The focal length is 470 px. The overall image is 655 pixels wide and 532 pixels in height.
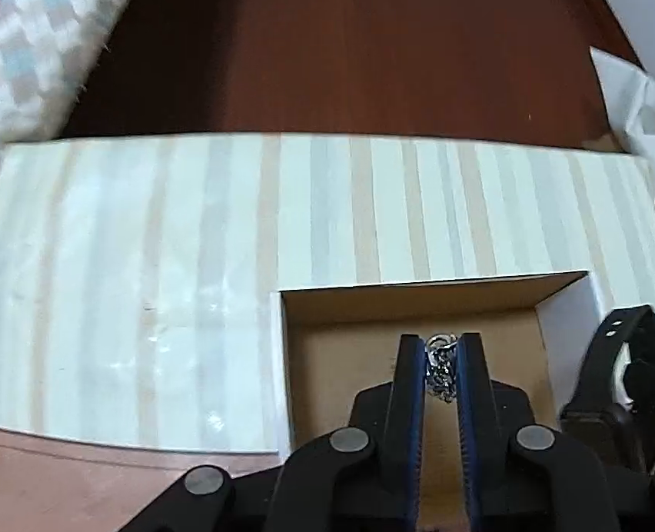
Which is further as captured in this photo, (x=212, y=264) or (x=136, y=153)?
(x=136, y=153)

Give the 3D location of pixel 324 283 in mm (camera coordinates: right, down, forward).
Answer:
(-2, 11, 304)

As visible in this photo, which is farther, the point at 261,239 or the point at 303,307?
the point at 261,239

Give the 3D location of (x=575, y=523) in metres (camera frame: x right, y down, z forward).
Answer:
(0.032, 0.038, 0.053)

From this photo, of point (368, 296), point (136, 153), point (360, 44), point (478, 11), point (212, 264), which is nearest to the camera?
point (368, 296)

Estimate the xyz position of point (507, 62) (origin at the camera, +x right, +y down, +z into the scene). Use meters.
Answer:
(0.407, -0.479, 0.974)

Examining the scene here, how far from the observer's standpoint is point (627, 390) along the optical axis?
0.167m

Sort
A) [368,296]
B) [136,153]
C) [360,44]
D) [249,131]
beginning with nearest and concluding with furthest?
[368,296]
[136,153]
[249,131]
[360,44]

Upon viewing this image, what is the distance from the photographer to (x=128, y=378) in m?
0.276

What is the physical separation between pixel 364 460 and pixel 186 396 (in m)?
0.226

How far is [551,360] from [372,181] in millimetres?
177

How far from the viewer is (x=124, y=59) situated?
90.1 cm

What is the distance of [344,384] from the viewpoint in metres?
0.281

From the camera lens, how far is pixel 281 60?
923mm

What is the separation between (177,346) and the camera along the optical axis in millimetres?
285

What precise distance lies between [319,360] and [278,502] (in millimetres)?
219

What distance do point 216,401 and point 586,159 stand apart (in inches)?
13.61

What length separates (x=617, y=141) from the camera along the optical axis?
2.330ft

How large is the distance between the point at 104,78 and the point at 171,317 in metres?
0.825

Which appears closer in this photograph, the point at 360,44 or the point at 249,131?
the point at 249,131

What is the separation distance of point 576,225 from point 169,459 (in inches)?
13.19

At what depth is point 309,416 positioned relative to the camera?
0.898ft

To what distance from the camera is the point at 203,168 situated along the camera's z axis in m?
0.326
